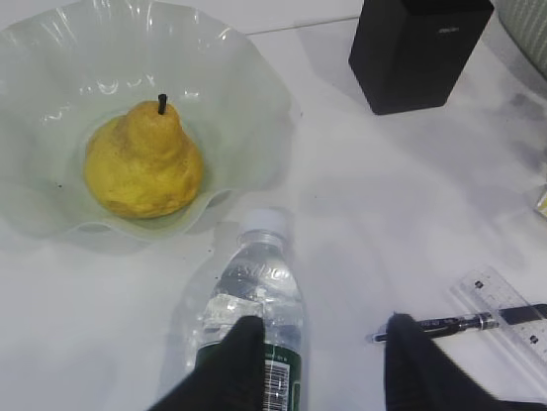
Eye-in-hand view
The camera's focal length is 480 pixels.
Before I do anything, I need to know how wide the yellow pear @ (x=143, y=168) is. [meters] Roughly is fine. Just about 0.07 meters.
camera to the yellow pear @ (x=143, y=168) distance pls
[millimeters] Its depth is about 297 millimeters.
